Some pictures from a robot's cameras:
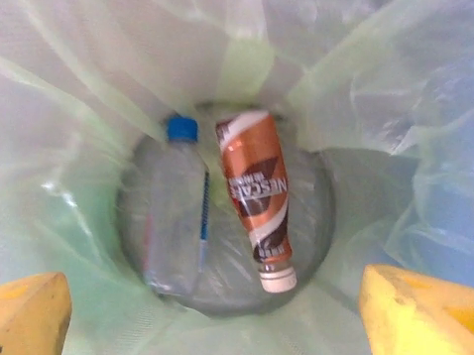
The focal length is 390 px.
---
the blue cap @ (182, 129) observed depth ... 39 cm
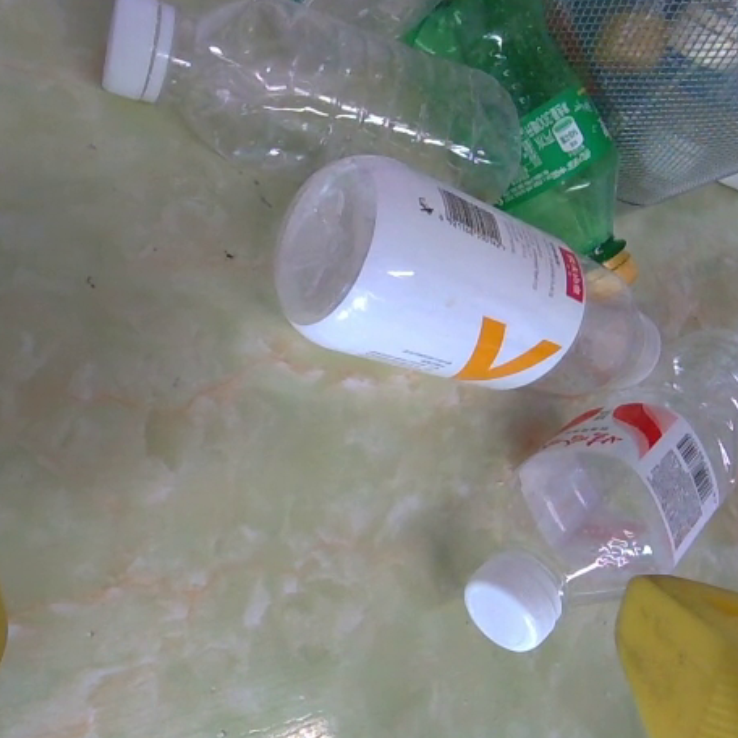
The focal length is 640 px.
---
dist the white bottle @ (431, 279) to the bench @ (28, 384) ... 13 cm
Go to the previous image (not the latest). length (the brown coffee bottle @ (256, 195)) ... 17 cm
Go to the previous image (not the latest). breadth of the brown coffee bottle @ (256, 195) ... 5 cm
